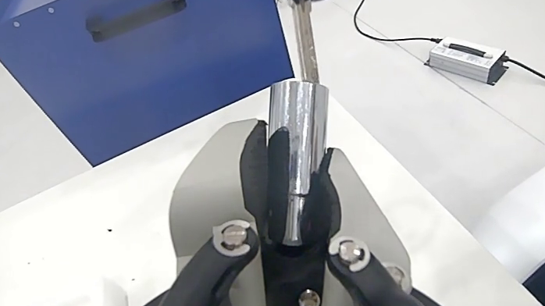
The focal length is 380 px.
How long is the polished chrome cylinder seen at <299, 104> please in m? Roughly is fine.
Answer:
Roughly 0.05 m
